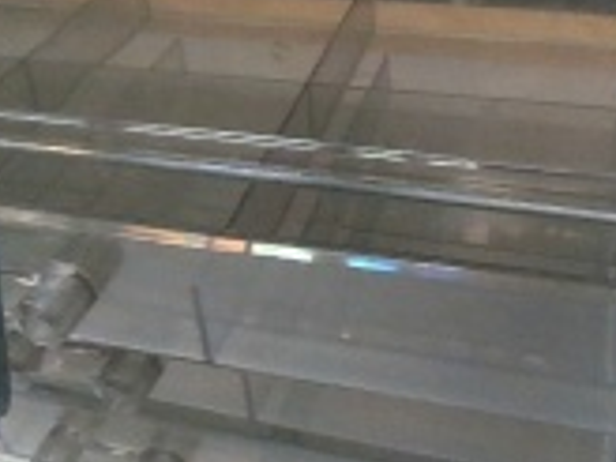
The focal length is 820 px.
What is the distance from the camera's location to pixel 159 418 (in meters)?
0.178

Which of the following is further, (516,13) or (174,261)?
(516,13)

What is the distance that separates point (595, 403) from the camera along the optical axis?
0.123m

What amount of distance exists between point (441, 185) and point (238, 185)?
3.3cm

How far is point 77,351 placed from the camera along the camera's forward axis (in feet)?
0.554

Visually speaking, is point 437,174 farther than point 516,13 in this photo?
No

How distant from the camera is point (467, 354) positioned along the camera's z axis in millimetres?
127

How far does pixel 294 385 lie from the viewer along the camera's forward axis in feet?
0.521

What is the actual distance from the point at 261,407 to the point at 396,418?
28mm

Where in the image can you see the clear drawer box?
(276, 231)

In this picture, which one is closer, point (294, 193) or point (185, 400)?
point (294, 193)

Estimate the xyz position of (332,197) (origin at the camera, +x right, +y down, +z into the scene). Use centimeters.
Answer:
(0.4, -0.5, 12.9)

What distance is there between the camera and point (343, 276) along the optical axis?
0.415 ft

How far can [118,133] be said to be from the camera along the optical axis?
0.141 meters

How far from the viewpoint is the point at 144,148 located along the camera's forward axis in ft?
0.450

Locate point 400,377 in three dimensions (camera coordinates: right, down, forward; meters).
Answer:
(0.015, 0.024, 0.133)

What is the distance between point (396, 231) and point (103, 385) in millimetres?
72

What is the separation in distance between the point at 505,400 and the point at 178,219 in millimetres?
62
